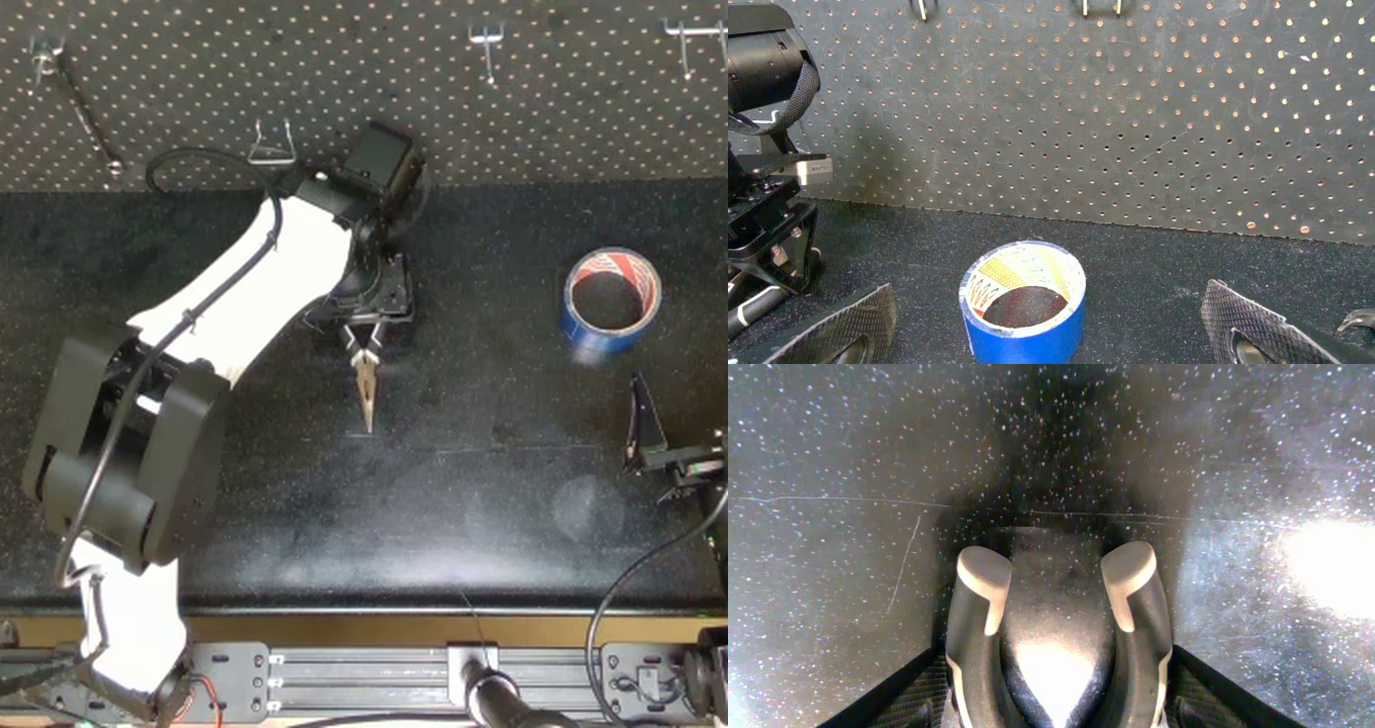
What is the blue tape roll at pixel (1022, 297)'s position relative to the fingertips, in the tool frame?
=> Estimate: 0.026 metres to the left, 0.146 metres down and 0.131 metres forward.
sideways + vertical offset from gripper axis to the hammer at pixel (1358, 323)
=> It needs 0.235 metres to the right and 0.140 metres down.
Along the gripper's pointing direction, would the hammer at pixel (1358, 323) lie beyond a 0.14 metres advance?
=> No.
